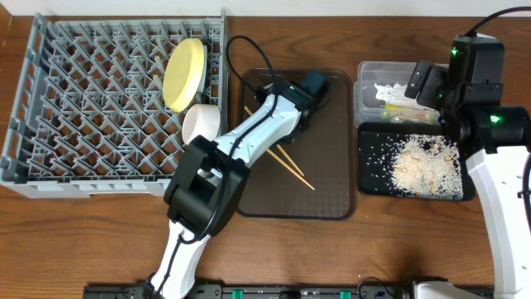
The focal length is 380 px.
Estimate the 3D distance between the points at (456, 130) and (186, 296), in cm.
53.0
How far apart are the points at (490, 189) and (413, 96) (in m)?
0.262
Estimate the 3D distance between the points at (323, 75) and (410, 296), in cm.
44.1
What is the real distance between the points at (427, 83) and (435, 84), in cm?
1.2
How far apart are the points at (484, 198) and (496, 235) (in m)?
0.046
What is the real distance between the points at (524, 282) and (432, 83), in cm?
33.7
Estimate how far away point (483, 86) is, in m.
0.493
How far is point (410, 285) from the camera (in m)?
0.693
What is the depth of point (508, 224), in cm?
42.0
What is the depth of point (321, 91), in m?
0.745
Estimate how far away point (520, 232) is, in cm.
41.3
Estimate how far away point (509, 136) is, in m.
0.449
